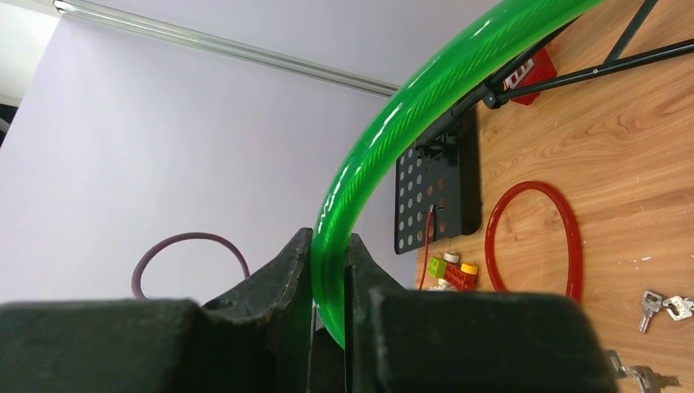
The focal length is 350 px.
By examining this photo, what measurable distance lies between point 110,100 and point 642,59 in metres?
0.973

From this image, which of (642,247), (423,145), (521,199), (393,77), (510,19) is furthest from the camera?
(393,77)

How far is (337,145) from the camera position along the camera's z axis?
36.74 inches

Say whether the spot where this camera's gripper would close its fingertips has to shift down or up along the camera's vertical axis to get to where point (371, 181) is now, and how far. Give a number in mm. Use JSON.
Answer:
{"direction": "up", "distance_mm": 22}

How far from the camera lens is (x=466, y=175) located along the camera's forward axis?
25.20 inches

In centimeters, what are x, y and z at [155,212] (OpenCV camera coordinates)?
(-42.3, 4.0, 78.4)

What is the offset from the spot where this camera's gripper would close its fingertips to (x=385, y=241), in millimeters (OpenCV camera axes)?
(113, 99, 739)

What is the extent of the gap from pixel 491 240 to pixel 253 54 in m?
0.732

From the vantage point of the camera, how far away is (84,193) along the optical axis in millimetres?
758

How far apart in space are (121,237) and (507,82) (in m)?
0.808

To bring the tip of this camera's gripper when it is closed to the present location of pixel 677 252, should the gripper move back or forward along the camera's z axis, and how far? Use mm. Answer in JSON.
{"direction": "forward", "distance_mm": 169}

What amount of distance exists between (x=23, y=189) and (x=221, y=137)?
416mm

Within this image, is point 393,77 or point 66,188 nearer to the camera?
point 66,188

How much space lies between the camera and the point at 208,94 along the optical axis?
2.888 feet

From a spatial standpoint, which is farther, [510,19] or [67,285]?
[67,285]

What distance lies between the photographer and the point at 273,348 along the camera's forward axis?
0.065 m

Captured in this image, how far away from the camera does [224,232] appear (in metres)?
0.810

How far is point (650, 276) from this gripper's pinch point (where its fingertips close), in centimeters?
36.1

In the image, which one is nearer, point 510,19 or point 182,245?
point 510,19

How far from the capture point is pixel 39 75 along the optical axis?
79.4cm

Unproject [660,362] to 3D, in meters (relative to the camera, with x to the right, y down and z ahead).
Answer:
(0.286, 0.152, 0.315)

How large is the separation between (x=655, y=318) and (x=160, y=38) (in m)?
1.065

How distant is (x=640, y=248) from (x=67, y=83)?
108.8 cm

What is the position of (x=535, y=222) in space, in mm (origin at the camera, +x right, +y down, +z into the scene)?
(271, 39, 492)

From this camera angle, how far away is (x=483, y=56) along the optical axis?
3.33 inches

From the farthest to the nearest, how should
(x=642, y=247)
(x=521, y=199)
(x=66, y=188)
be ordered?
(x=66, y=188)
(x=521, y=199)
(x=642, y=247)

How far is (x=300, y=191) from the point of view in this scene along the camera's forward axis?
0.878m
